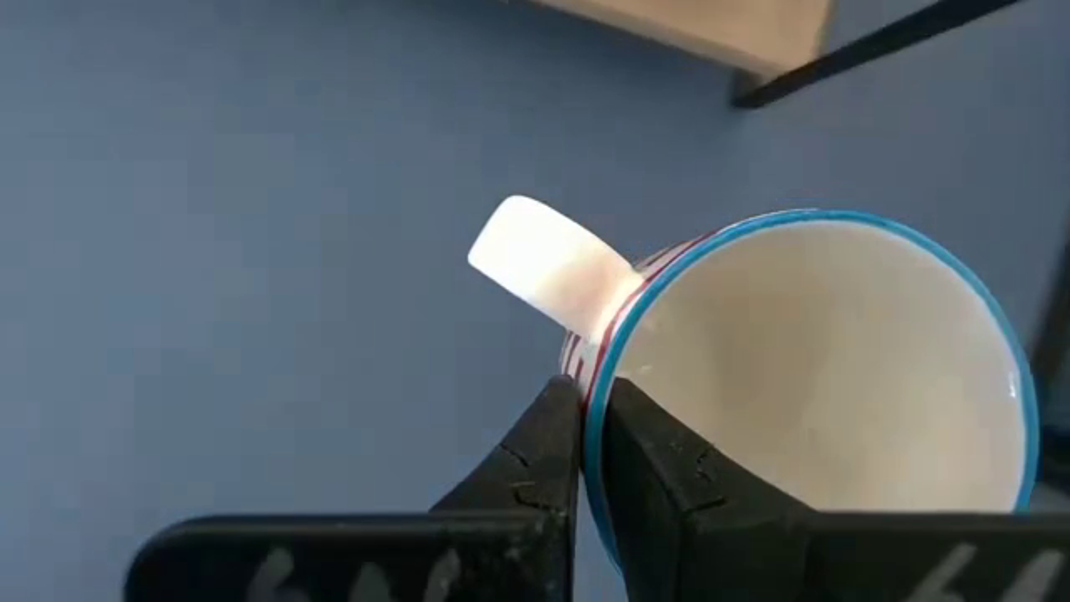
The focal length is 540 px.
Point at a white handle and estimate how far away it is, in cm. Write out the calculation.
Location: (537, 253)
Endpoints: (530, 303), (581, 227)
Size in pixels = √((581 - 530)² + (303 - 227)²) = 92 px
Actual size ≈ 1.8 cm
Distance = focal length · actual size / size in pixels = 540 · 1.8 / 92 = 10.6 cm
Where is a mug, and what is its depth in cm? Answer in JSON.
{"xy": [805, 328], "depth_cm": 12.6}
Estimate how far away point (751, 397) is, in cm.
13.3
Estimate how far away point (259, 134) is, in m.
0.207
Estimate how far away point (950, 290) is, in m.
0.106
